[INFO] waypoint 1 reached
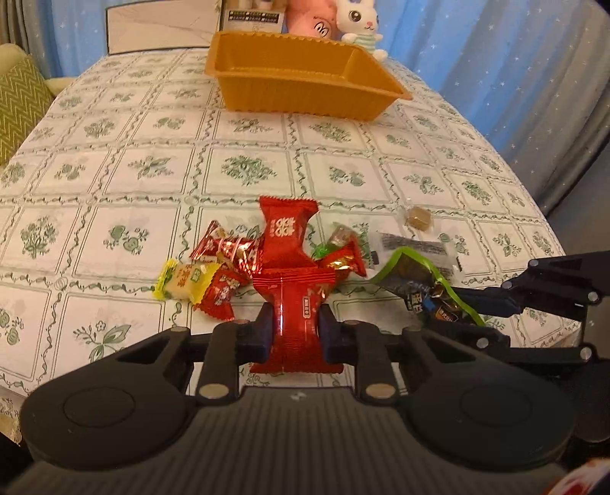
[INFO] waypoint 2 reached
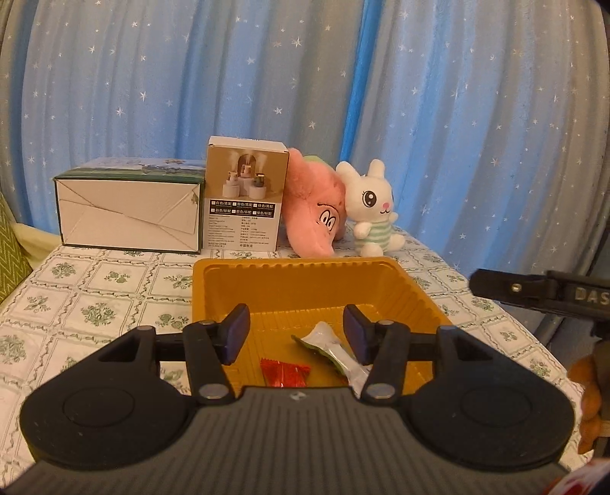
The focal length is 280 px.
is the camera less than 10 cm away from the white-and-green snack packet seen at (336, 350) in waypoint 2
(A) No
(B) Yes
A
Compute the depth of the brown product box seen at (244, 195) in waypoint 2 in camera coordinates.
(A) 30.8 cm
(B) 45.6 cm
B
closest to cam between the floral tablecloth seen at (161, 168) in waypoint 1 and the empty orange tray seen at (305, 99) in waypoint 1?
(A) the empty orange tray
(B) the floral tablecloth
B
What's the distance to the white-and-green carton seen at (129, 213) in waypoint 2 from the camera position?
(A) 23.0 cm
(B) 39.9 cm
B
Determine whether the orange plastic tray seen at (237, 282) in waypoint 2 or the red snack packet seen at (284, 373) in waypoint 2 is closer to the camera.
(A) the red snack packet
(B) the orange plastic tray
A
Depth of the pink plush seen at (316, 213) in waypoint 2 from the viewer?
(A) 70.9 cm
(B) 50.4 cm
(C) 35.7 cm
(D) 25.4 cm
B
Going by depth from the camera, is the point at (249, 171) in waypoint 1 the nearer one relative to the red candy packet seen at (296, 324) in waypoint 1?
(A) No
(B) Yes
A
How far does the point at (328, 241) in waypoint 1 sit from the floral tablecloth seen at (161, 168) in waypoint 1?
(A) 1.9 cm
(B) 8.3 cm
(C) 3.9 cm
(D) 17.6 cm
D
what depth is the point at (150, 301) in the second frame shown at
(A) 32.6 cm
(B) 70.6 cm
A
